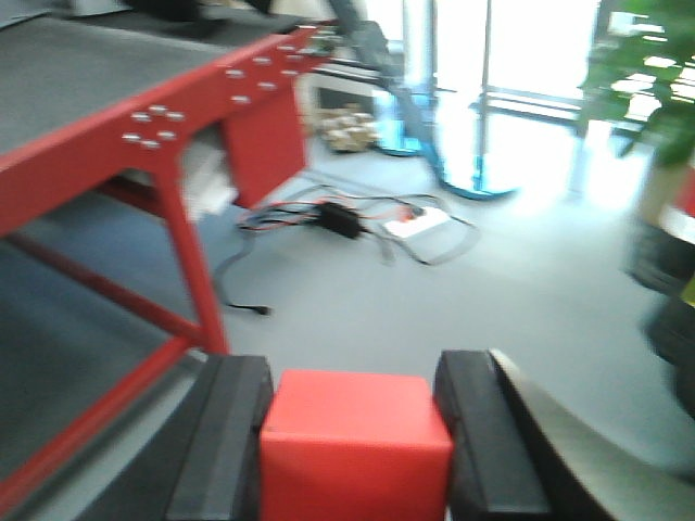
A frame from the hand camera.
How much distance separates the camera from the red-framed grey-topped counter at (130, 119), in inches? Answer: ~35.3 inches
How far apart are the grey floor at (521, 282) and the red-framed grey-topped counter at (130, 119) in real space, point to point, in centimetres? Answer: ~117.7 centimetres
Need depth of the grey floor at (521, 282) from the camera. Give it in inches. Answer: ~63.1 inches
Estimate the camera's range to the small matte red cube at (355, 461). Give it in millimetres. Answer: ~90 millimetres
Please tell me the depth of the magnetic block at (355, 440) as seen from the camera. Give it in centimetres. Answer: ~9.0 centimetres
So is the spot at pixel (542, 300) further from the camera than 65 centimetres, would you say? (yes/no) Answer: yes
